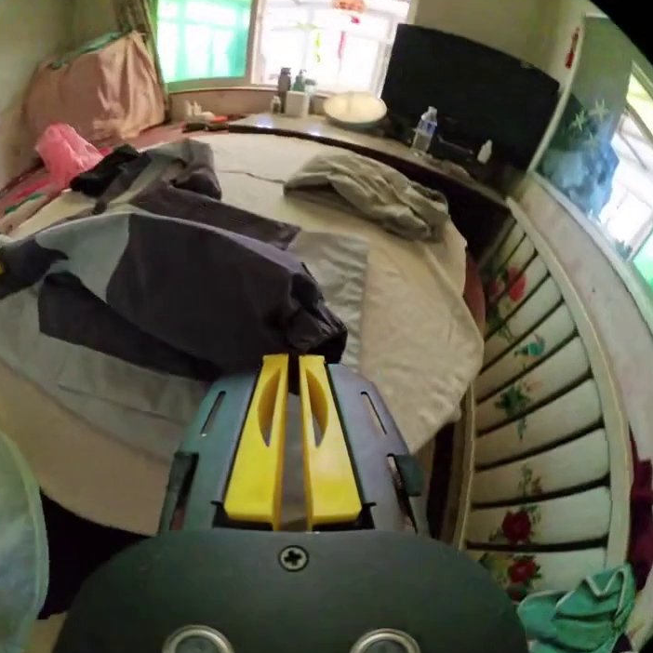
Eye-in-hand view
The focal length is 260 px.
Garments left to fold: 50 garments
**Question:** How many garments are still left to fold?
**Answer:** There are 50 garments left to fold.

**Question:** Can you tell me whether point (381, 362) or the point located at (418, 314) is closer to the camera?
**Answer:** Point (381, 362)

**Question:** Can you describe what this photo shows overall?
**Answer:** A gripper with yellow fingers is pointed at a pale, cloth-covered surface with clothes lying on it, in a cluttered room. Behind it are a large black screen, some bottles and a bright window. A slatted panel with painted flowers stands on the right.

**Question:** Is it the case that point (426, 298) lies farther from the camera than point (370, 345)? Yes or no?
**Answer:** Yes

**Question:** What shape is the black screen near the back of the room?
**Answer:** It is rectangular, though the lens makes it look a little curved.

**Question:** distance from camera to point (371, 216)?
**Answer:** 611 mm

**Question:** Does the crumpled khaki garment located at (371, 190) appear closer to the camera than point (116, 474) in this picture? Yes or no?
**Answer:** No

